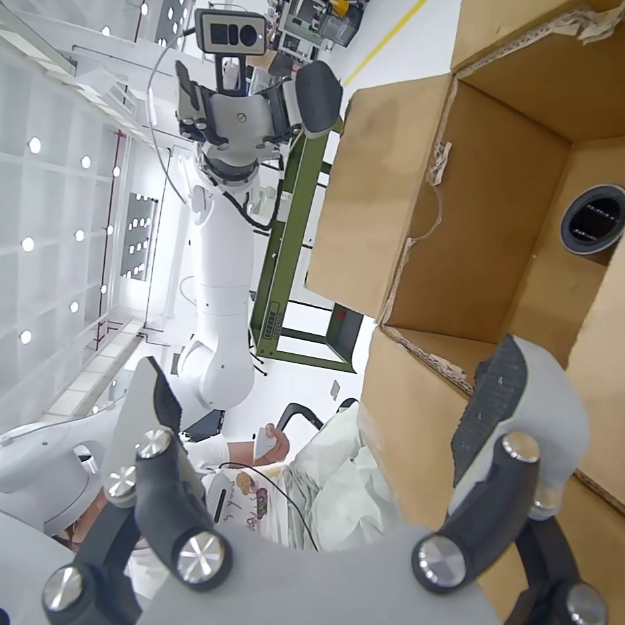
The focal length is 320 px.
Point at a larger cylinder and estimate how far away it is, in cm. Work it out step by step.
Position in the image: (595, 220)
Edges: (581, 255), (608, 183)
Apparent span = √((608 − 581)² + (255 − 183)²) = 77 px
Physical span ≈ 5.2 cm
Distance = focal length × physical span / apparent span = 320 × 5.2 / 77 = 21.6 cm
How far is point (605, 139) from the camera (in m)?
0.271
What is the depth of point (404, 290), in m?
0.304
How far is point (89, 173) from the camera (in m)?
5.393
